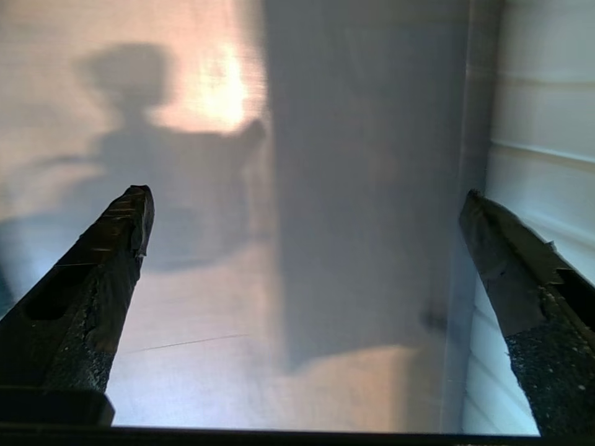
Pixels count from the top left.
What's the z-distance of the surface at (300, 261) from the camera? 17.2in
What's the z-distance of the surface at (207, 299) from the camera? 17.1in
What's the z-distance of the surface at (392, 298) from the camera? 18.6in
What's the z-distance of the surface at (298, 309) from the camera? 18.0in
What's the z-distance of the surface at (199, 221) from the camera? 15.8in
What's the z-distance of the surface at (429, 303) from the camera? 19.0in
